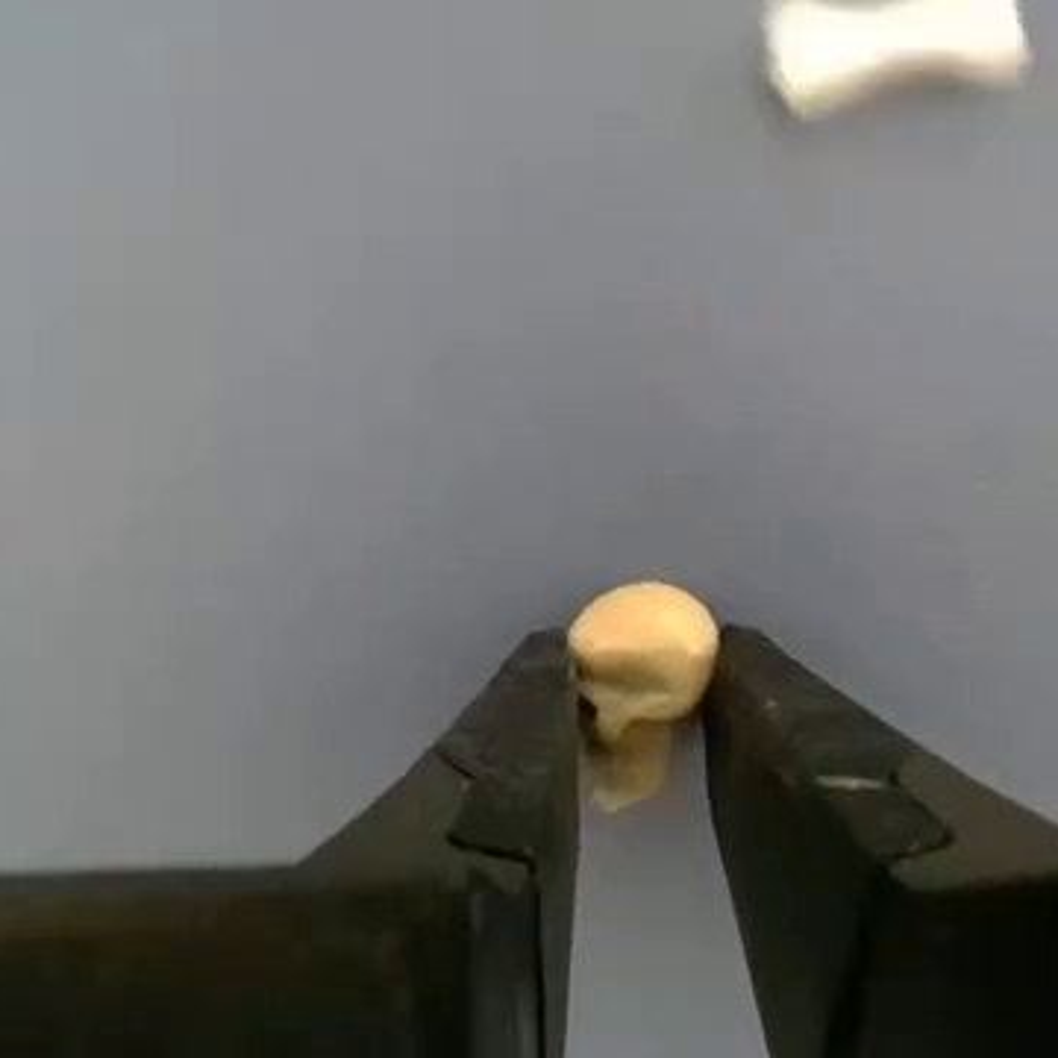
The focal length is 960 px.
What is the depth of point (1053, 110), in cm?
9.9
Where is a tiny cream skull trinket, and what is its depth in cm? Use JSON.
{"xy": [639, 662], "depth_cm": 9.5}
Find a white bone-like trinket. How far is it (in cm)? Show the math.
Position in the image: (894, 48)
Edge pixels: (765, 60), (1030, 60)
Size in the image = 1030 - 765 = 265 px
Real size ≈ 2.7 cm
Depth = focal length × real size / size in the image = 960 × 2.7 / 265 = 9.8 cm
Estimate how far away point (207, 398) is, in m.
0.106
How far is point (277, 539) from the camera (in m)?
0.107
